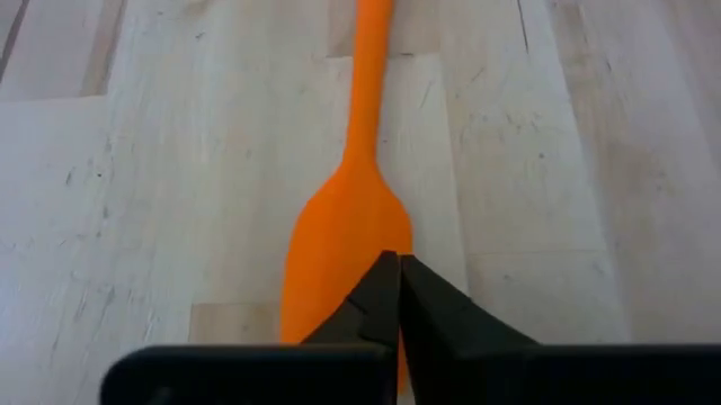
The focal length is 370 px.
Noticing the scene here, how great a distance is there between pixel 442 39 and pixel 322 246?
9.4cm

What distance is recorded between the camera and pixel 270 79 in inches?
5.38

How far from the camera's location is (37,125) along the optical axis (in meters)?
0.134

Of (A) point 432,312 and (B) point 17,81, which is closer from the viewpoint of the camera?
(A) point 432,312

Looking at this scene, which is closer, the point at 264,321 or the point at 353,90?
the point at 264,321

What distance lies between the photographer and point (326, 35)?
0.467 ft

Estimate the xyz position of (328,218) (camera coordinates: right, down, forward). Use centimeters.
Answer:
(-1.1, 0.4, 11.0)

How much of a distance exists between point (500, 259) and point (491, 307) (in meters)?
0.015

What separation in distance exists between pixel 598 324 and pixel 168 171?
14.8cm

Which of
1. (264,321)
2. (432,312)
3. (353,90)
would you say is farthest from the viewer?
(353,90)

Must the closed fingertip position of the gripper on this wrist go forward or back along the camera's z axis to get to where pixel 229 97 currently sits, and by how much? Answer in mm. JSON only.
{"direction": "forward", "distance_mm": 25}

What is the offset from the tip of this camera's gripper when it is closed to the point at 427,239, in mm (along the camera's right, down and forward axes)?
(10, -8, 8)

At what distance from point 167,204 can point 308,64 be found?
71 millimetres

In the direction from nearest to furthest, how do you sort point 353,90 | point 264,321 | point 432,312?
1. point 432,312
2. point 264,321
3. point 353,90

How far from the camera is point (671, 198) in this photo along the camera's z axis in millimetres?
119

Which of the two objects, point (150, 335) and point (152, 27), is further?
point (152, 27)

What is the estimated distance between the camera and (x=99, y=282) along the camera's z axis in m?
0.116

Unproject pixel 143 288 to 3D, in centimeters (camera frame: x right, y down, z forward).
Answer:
(-7.0, 2.6, 11.6)

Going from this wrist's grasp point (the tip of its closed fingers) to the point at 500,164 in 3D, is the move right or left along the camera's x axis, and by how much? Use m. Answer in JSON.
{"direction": "right", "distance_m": 0.037}

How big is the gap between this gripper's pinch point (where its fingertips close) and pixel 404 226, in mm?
13

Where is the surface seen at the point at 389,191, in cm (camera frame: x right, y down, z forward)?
(0.8, -0.4, 11.3)

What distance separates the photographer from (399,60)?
0.454ft

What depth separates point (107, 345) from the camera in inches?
4.36

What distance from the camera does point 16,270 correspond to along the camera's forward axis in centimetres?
11.8

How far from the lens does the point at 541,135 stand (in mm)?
128

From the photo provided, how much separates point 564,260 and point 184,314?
0.121m
